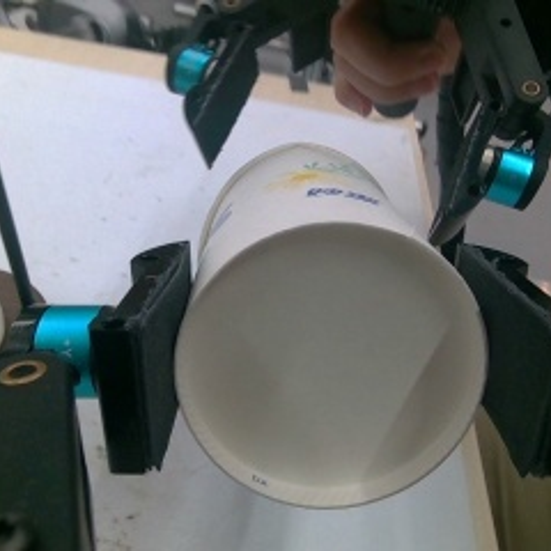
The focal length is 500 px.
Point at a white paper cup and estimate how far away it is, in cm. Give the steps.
Pixel: (334, 347)
Edges: (200, 442), (424, 240)
Apparent span = √((424 - 200)² + (442 - 240)²) = 302 px
Actual span ≈ 5.2 cm
Distance from the camera = focal length × actual span / apparent span = 500 × 5.2 / 302 = 8.6 cm
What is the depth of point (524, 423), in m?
0.082
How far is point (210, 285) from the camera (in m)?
0.082
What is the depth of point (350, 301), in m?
0.084
